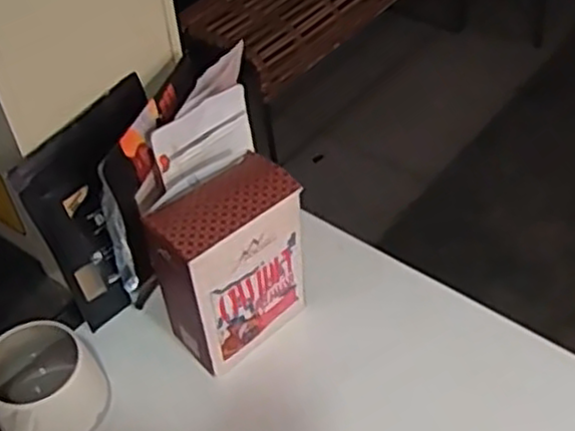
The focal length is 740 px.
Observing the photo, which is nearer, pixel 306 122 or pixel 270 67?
pixel 270 67

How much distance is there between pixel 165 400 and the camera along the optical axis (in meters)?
0.604

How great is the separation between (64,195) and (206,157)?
0.114 metres

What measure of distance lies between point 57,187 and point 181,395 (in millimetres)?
197

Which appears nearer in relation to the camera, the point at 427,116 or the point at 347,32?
the point at 347,32

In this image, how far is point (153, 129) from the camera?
0.563 meters

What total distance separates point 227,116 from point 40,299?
0.225 metres

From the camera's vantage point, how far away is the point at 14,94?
65.8cm

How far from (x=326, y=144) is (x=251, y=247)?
5.184 ft

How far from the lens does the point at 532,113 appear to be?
6.756 feet

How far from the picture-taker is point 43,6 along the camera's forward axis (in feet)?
1.905

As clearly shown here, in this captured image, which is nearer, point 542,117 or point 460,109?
point 542,117

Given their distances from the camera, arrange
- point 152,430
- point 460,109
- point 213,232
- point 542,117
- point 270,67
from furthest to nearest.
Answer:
point 460,109 → point 542,117 → point 270,67 → point 152,430 → point 213,232

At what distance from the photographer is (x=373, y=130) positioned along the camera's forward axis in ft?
7.098

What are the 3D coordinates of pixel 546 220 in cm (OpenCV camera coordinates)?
(65.5, 1.2, 187.2)

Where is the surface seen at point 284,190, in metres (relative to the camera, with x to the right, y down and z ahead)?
(-0.002, -0.018, 0.550)

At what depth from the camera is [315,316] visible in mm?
657

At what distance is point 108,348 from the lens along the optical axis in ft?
2.125

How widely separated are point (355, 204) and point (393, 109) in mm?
312

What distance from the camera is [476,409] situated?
23.12 inches

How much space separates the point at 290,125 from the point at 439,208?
19.59 inches

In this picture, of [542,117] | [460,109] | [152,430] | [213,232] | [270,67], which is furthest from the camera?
[460,109]

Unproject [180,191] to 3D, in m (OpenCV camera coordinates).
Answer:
(-0.082, -0.018, 0.567)
